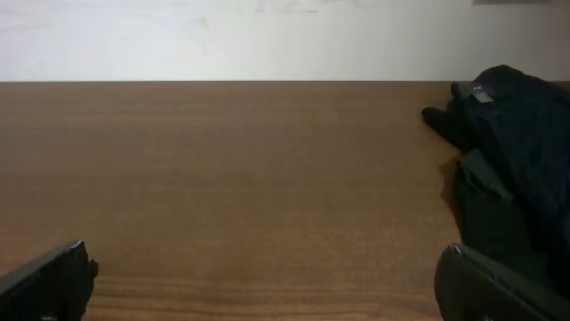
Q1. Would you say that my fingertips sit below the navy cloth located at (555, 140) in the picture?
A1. Yes.

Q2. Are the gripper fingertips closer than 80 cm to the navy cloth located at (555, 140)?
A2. Yes.

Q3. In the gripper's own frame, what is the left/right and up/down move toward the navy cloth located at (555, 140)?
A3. Right 29.2 cm; down 9.9 cm.

